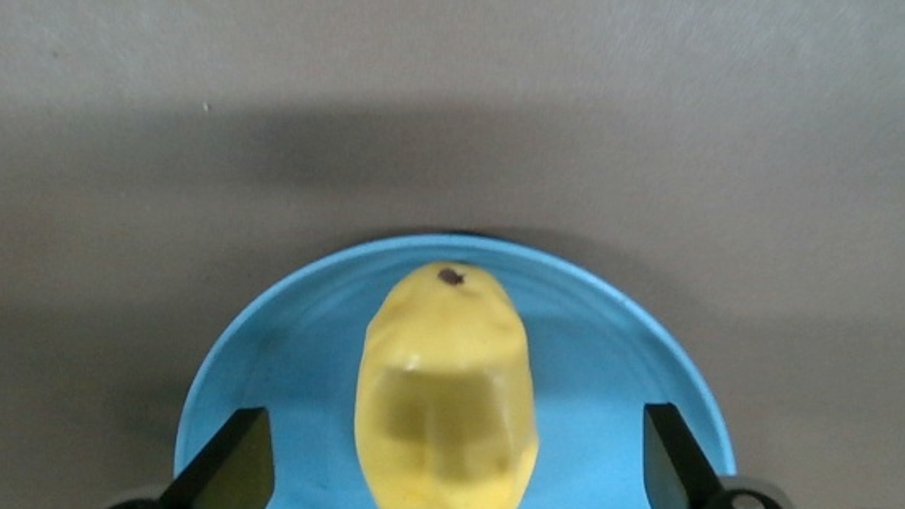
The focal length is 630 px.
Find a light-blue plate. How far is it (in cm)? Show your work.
Location: (603, 361)
Opposite edges: (183, 408), (717, 408)
Span in pixels = 717 − 183 = 534 px
True span ≈ 17.5 cm
Distance from the camera = focal length × true span ÷ span in pixels = 630 × 17.5 ÷ 534 = 20.6 cm
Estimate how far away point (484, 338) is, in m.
0.174
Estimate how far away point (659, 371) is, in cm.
20.9
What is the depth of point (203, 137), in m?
0.221
